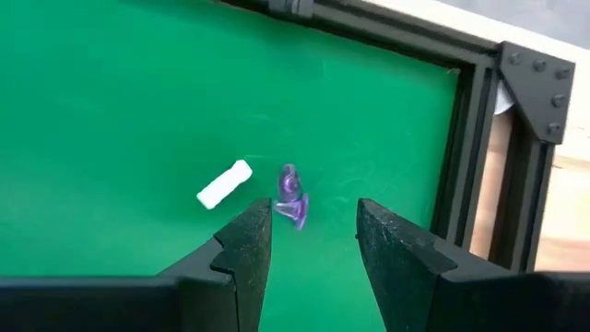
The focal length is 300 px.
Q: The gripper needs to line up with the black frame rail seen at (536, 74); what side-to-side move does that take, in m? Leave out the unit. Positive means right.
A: 0.151
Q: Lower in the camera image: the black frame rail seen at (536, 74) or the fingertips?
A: the fingertips
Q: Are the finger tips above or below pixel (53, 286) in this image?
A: above
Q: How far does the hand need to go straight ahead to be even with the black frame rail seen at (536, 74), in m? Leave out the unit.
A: 0.114
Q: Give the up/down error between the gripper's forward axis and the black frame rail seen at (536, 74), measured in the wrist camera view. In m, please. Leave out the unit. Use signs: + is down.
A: -0.042
